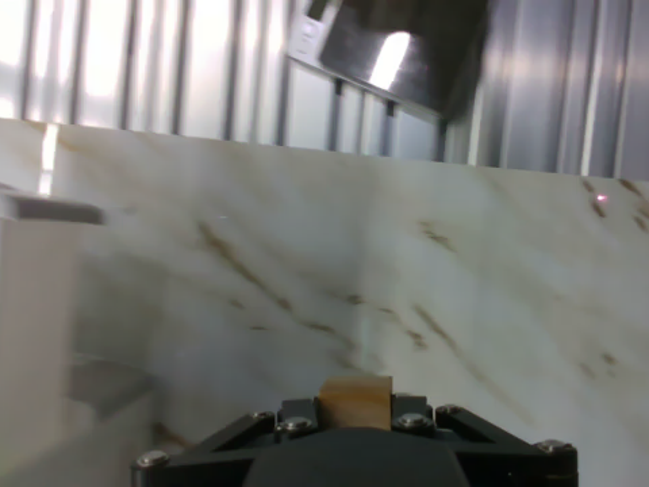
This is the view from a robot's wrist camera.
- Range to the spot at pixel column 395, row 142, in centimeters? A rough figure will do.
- Around 45 cm
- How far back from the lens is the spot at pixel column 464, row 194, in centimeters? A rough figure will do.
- Around 44 cm
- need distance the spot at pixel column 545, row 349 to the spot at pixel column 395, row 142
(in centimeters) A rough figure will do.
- Around 19 cm
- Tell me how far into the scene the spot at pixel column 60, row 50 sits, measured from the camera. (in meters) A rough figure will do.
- Around 0.48 m
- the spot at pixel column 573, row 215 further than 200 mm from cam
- Yes
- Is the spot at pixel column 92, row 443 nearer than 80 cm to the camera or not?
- Yes
